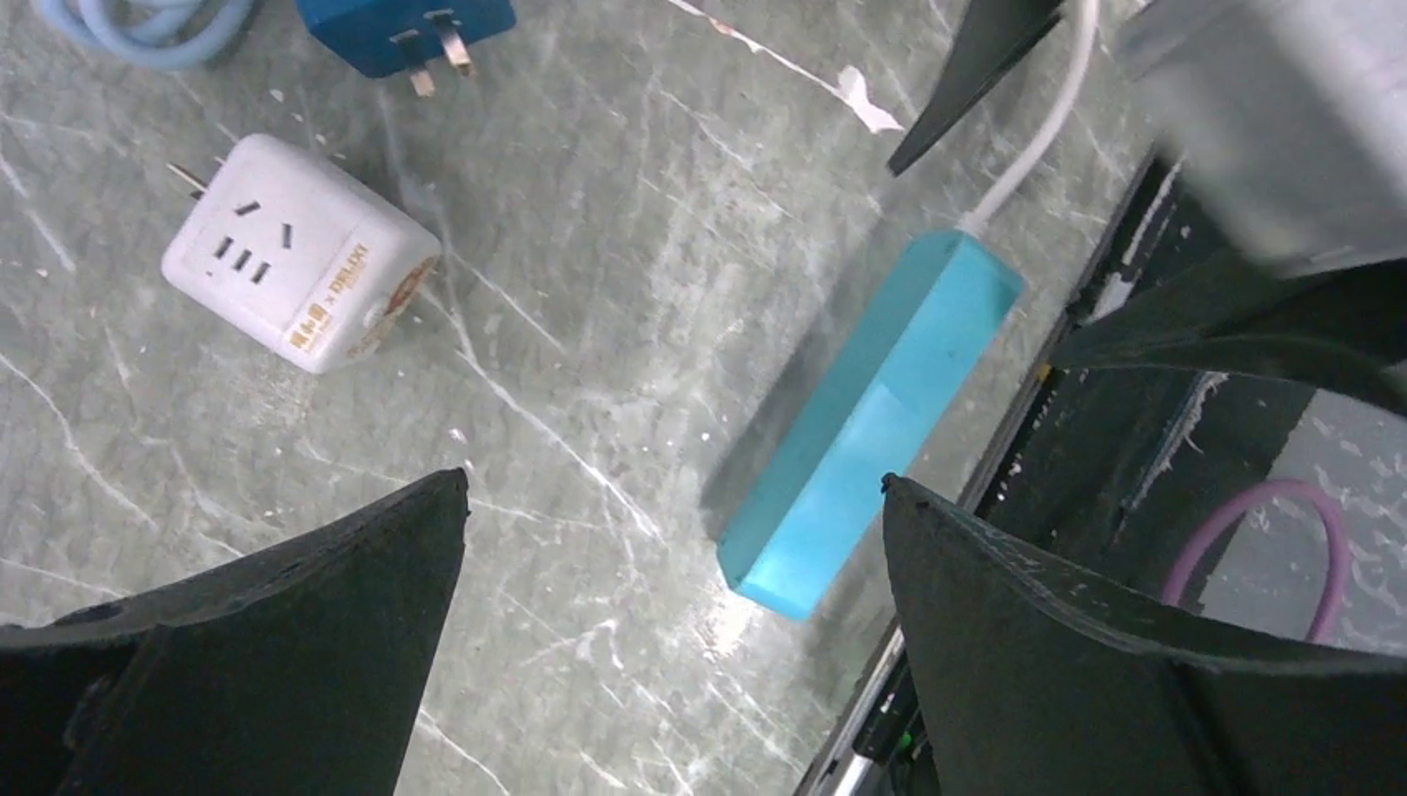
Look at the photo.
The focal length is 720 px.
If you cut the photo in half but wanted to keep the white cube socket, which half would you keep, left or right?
left

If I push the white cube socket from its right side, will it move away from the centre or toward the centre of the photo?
away from the centre

